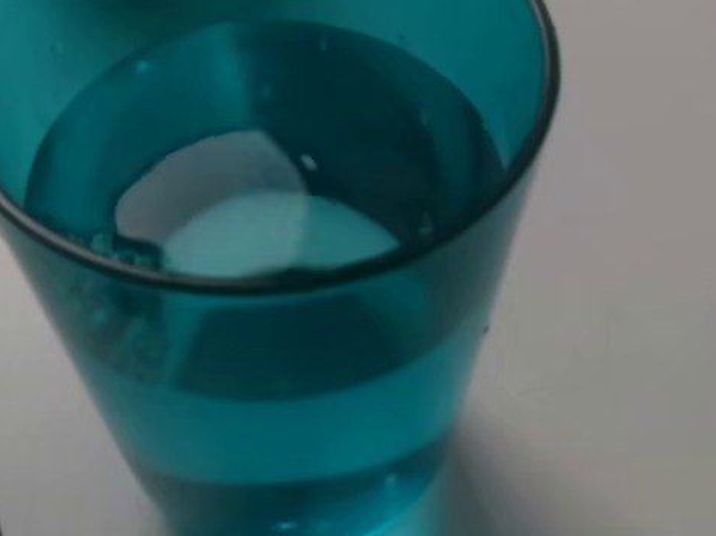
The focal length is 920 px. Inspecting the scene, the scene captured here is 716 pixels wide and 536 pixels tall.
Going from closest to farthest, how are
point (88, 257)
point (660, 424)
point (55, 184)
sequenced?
1. point (88, 257)
2. point (55, 184)
3. point (660, 424)

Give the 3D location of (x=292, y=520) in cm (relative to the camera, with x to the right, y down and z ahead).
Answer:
(-1.1, 4.1, 14.9)

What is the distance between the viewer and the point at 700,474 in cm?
18.0

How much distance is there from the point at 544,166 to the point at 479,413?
0.07m

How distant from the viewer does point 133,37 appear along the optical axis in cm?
13.8

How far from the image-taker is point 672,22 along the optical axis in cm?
25.2

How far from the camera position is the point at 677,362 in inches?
7.61

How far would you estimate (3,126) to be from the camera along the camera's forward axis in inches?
4.57

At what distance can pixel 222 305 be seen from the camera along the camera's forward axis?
8.9cm

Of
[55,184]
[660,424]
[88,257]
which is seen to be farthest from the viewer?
[660,424]

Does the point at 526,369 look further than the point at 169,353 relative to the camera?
Yes

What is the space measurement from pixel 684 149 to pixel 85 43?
5.94 inches

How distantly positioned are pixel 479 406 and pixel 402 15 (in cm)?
8.3

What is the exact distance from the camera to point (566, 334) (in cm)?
19.7

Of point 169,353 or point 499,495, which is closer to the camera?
point 169,353

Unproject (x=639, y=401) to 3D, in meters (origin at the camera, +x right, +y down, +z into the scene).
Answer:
(0.057, 0.027, 0.188)

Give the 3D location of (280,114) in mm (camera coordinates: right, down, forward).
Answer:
(-14, -27, 163)

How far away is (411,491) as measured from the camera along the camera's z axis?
16.6 cm

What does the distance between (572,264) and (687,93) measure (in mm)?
63

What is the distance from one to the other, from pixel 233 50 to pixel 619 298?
0.332 ft

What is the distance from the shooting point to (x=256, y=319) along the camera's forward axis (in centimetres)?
9.1

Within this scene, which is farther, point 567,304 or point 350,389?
point 567,304

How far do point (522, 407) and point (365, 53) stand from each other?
0.263 feet
